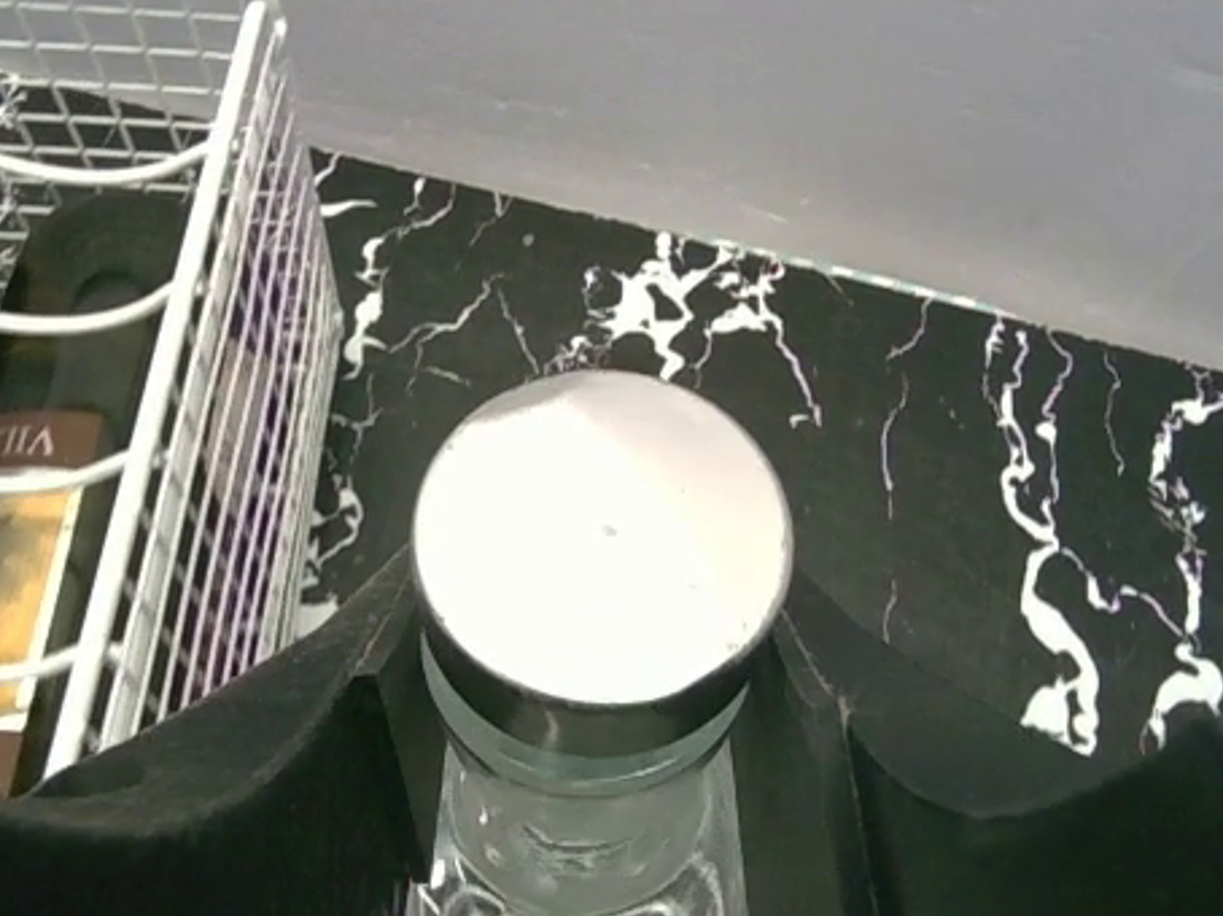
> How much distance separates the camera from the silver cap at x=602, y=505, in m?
About 0.105 metres.
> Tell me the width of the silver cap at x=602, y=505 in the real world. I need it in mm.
Approximately 33 millimetres.
